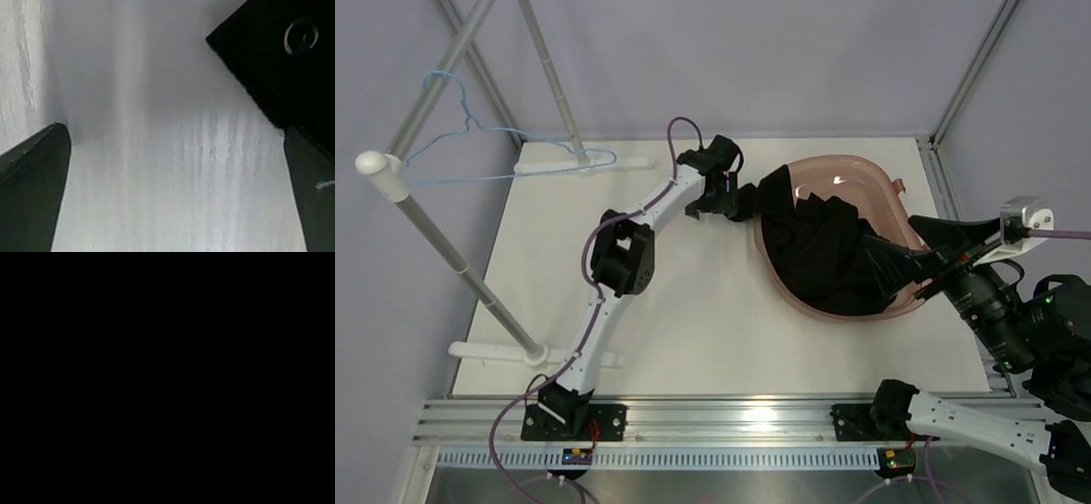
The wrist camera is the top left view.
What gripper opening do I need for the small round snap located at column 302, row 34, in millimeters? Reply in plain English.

Measured across, the small round snap located at column 302, row 34 comes to 10 millimeters.

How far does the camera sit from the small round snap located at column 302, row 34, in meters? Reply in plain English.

In camera coordinates, the small round snap located at column 302, row 34 has a depth of 0.133 meters.

